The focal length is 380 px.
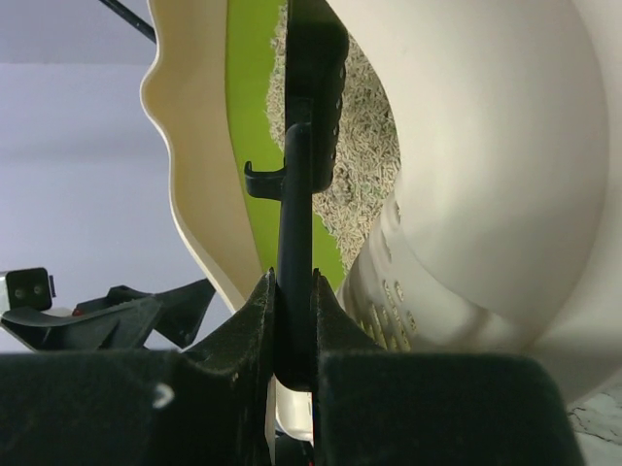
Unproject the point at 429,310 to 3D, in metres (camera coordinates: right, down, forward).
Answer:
(0.028, 0.018, 0.091)

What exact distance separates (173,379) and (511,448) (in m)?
0.030

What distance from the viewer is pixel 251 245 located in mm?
322

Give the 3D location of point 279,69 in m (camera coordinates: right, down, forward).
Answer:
(-0.033, -0.158, 0.362)

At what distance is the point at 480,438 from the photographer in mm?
32

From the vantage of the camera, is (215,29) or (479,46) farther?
(215,29)

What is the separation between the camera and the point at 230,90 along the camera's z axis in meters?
0.379

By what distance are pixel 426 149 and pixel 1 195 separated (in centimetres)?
90.1

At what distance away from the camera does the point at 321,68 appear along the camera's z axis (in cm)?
16.1

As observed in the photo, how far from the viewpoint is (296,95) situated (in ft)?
0.552

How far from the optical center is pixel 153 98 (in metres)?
0.332

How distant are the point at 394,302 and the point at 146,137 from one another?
0.861 m

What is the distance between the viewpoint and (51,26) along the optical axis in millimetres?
719

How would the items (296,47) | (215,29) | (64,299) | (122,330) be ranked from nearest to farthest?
1. (296,47)
2. (122,330)
3. (215,29)
4. (64,299)

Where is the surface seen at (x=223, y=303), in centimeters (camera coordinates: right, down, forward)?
(-19.1, 14.4, 80.4)

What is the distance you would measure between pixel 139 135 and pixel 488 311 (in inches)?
35.37

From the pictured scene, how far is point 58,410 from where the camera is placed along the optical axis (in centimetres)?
3.3

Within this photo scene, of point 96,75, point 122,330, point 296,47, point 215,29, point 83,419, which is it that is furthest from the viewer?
point 96,75

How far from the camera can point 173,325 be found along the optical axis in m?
0.379

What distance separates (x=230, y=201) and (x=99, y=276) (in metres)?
0.546

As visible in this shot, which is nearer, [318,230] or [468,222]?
[468,222]

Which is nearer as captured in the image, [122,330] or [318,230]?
[122,330]

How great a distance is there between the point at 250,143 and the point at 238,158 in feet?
0.077
